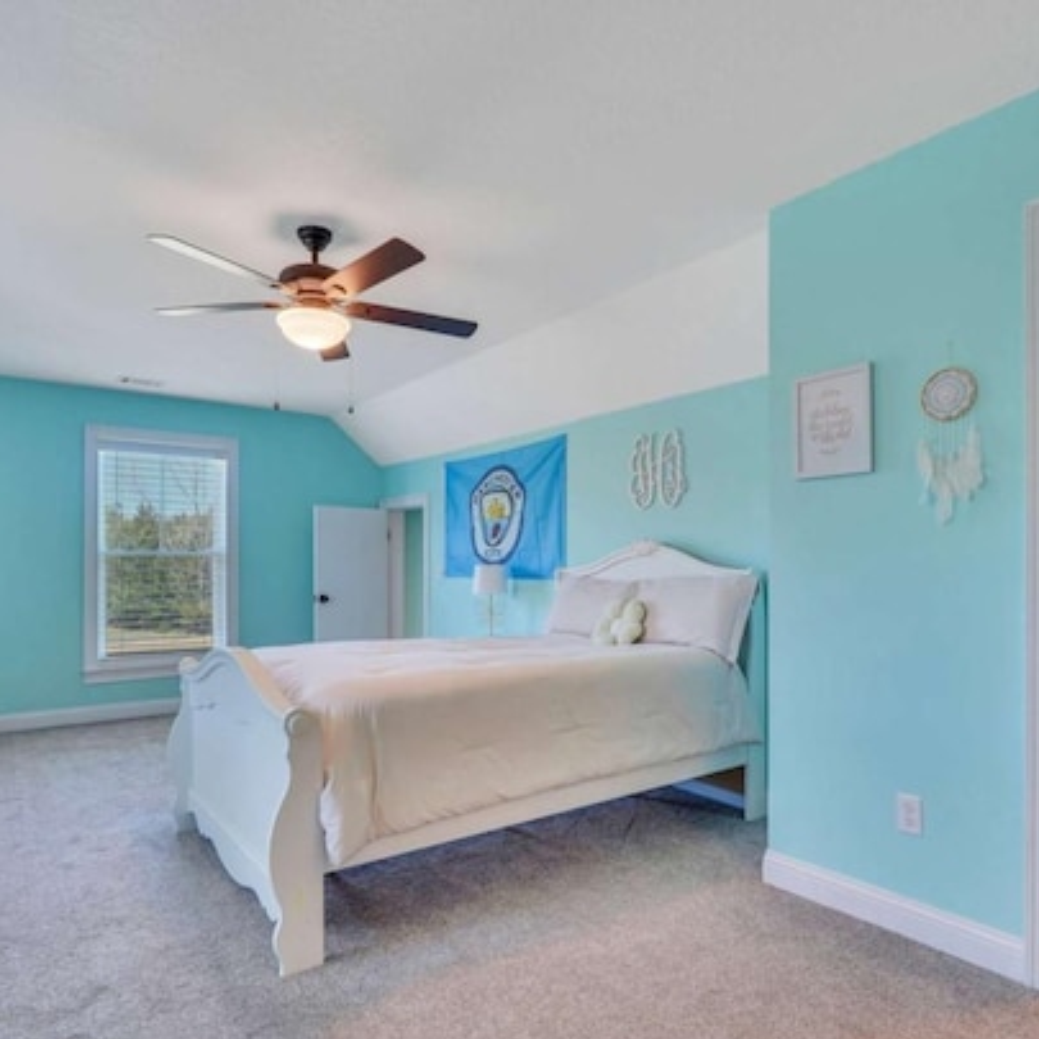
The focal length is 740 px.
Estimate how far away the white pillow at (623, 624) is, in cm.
383.5
